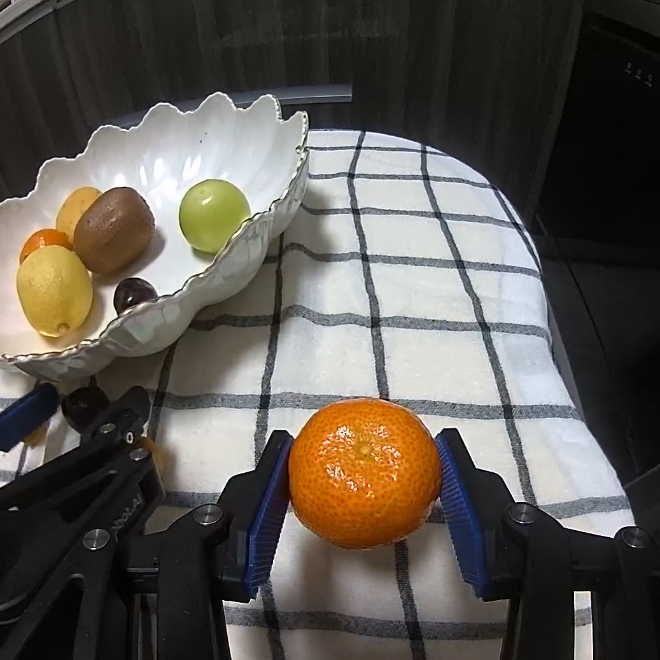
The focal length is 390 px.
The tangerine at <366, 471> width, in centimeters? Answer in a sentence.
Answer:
The real-world width of the tangerine at <366, 471> is close to 4.2 cm.
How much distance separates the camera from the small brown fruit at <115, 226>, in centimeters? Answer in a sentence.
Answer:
Along the camera's viewing axis, the small brown fruit at <115, 226> is 21.3 cm out.
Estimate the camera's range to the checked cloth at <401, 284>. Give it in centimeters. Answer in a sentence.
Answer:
The distance between the lens and the checked cloth at <401, 284> is 23.9 cm.
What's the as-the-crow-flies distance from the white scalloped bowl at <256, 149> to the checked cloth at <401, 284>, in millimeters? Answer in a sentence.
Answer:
The distance of the white scalloped bowl at <256, 149> from the checked cloth at <401, 284> is about 163 mm.
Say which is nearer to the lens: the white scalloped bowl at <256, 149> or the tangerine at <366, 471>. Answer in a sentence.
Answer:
Between the tangerine at <366, 471> and the white scalloped bowl at <256, 149>, the nearer to the camera turns out to be the tangerine.
